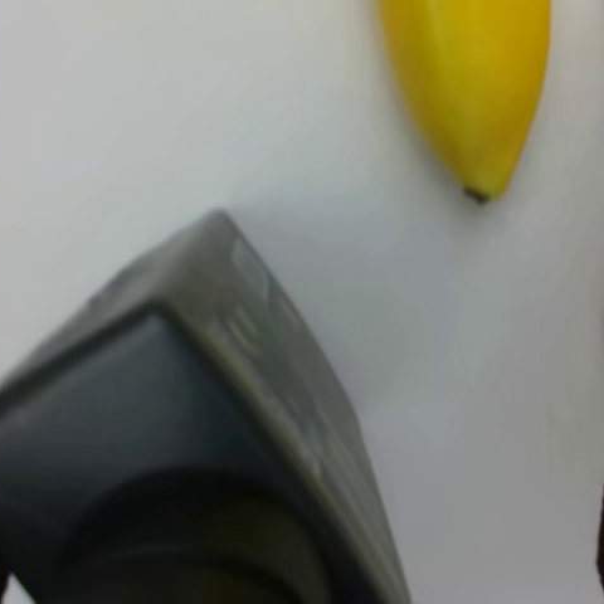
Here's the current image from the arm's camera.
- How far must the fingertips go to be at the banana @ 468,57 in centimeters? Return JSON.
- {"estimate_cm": 8.9}
